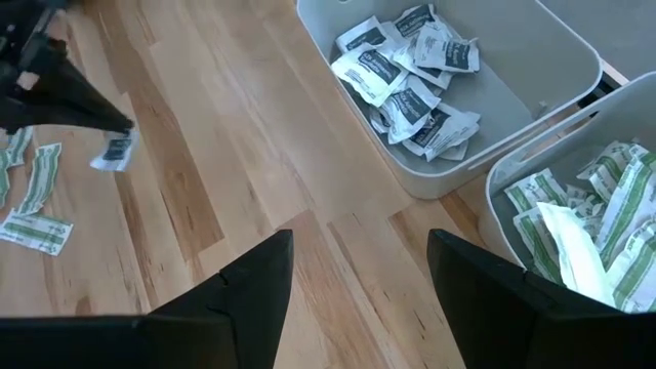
(1) Shifting the narrow green-and-white sachet at (631, 272) which way, right or left in the camera view, would widen the horizontal gap between it and the narrow green-white strip sachet at (46, 159)?
A. right
B. left
Solution: A. right
(2) Turned upside down by a half turn, would the image show the narrow green-white strip sachet at (46, 159) in its left half?
A. no
B. yes
Solution: A. no
(3) Suppose a person claims the narrow green-white strip sachet at (46, 159) is farther from the lens than the narrow green-and-white sachet at (631, 272). Is that person wrong or right?
A. right
B. wrong
Solution: A. right
